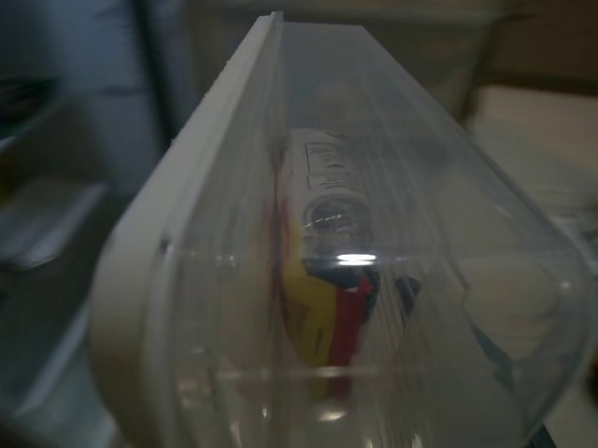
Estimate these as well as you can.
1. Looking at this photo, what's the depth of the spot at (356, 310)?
The depth is 0.117 m.
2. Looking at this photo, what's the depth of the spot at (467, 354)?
The depth is 0.143 m.
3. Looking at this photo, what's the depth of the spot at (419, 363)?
The depth is 0.147 m.
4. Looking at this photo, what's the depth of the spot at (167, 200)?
The depth is 0.078 m.
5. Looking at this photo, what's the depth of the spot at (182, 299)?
The depth is 0.074 m.
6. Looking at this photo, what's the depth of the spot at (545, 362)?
The depth is 0.138 m.
